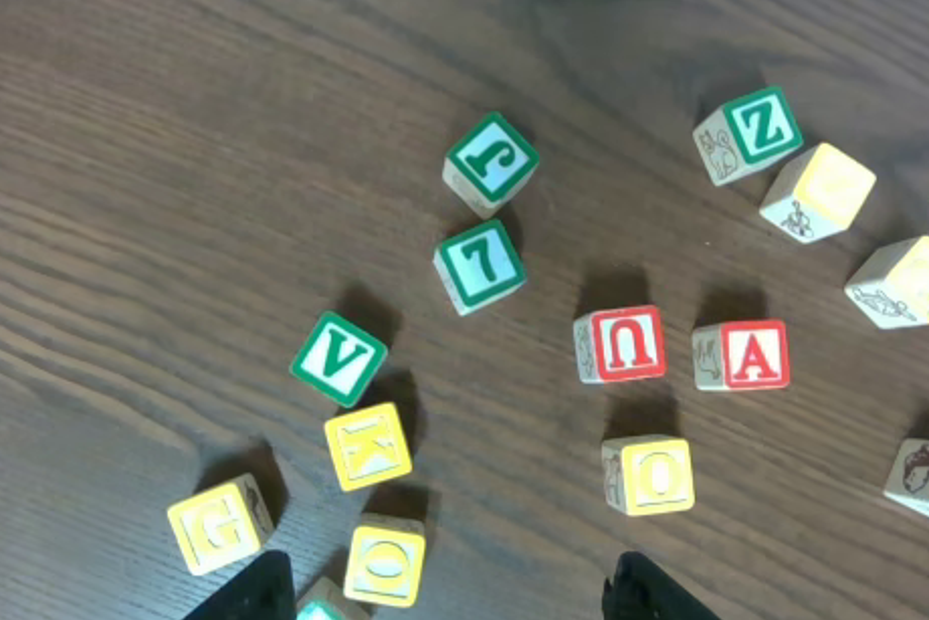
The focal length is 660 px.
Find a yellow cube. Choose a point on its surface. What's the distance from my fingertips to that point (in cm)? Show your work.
Where the fingertips would meet: at (440, 590), depth ≈ 9.5 cm
Yellow cube: at (364, 435), depth ≈ 27.0 cm
Forward = object depth - fingertip depth = 27.0 - 9.5 = 17.5 cm
Right of the fingertips ≈ -3.3 cm
Down from the fingertips ≈ -0.2 cm
Distance = sqrt(forward^2 + right^2 + down^2) = sqrt(17.5^2 + (-3.3)^2 + (-0.2)^2) = 17.8 cm
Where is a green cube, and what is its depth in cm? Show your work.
Pixel: (342, 356)
Edges: (307, 339), (370, 379)
Apparent span = sqrt((370 - 307)^2 + (379 - 339)^2) = 75 px
Real span ≈ 3.1 cm
Distance = focal length * real span / apparent span = 660 * 3.1 / 75 = 27.3 cm
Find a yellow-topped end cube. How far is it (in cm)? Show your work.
Pixel: (386, 556)
Edges: (378, 602), (392, 518)
Apparent span = sqrt((392 - 378)^2 + (602 - 518)^2) = 85 px
Real span ≈ 3.4 cm
Distance = focal length * real span / apparent span = 660 * 3.4 / 85 = 26.4 cm
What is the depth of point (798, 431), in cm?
31.4
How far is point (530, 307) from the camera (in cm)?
30.8
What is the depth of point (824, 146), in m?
0.290
